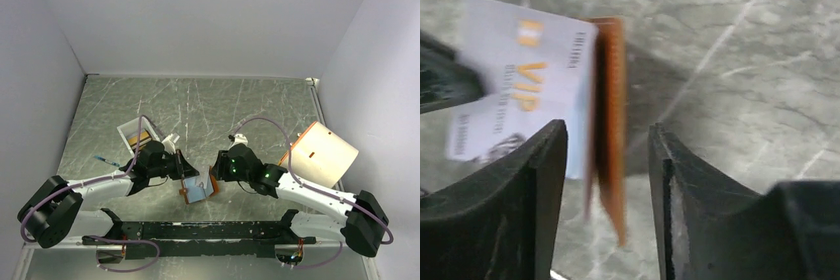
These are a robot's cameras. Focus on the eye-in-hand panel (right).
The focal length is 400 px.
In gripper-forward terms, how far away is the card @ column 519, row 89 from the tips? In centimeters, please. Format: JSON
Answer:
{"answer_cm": 2.8}
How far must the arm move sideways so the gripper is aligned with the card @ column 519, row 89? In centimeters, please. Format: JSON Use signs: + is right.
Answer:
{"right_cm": -4.3}
